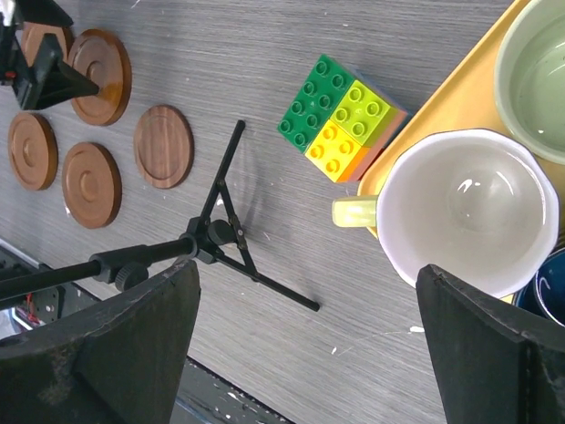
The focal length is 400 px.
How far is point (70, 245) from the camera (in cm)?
54.9
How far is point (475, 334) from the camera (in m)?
0.096
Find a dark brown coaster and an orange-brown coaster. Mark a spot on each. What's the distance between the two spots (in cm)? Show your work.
Dark brown coaster: pixel (162, 131), depth ~ 42.6 cm
Orange-brown coaster: pixel (98, 52), depth ~ 45.5 cm
Offset across the image ~ 13.2 cm
Depth offset = 45.5 - 42.6 = 2.9 cm
Straight-line distance = sqrt(offset across the image**2 + depth offset**2) = sqrt(13.2**2 + 2.9**2) = 13.5 cm
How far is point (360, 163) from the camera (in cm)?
29.0
